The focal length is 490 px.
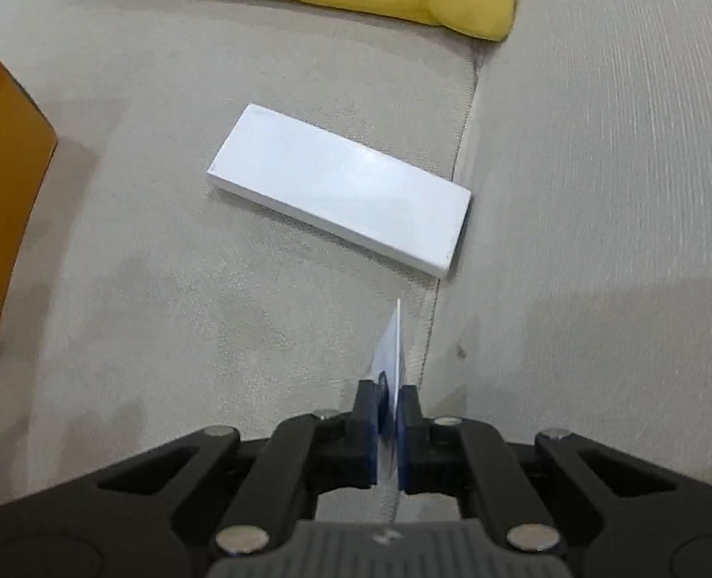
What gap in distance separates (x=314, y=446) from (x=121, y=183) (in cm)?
29.3

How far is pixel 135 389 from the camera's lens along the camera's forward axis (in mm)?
273

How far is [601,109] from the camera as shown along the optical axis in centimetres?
19.1

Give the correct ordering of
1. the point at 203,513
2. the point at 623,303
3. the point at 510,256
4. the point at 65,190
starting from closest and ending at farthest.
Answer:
the point at 203,513 < the point at 623,303 < the point at 510,256 < the point at 65,190

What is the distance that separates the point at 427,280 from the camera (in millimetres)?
299

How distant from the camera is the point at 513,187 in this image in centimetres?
25.6

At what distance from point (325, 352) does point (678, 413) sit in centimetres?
20.1

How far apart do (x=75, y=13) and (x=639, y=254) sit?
1.729 feet

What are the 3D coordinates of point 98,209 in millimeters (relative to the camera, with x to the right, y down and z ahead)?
(-182, -55, 308)

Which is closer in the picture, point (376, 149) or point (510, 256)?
point (510, 256)

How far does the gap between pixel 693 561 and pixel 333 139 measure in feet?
0.938

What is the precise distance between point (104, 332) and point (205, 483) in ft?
0.821

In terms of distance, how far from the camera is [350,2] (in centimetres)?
35.0

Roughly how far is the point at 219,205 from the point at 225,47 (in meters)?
0.149

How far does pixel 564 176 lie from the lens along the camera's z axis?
209 millimetres

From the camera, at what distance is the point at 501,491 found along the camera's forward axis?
0.067 metres

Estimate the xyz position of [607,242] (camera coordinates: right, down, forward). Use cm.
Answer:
(9.5, -1.8, 16.7)

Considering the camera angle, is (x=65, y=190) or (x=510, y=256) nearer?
(x=510, y=256)

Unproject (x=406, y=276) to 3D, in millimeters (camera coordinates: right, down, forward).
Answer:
(31, -7, 298)

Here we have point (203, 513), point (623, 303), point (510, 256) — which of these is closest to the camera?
point (203, 513)

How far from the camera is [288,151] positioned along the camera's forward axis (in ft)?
0.950

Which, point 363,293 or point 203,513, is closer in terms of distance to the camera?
point 203,513

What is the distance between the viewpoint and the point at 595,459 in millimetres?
77
